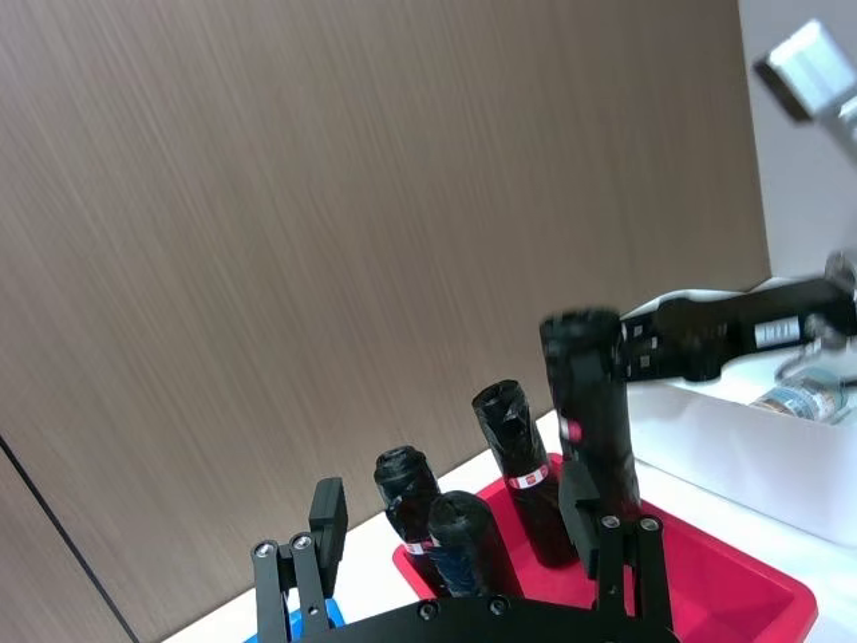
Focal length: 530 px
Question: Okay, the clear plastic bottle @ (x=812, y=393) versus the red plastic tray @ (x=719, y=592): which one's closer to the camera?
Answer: The red plastic tray.

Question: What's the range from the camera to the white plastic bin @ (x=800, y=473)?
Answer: 0.381 m.

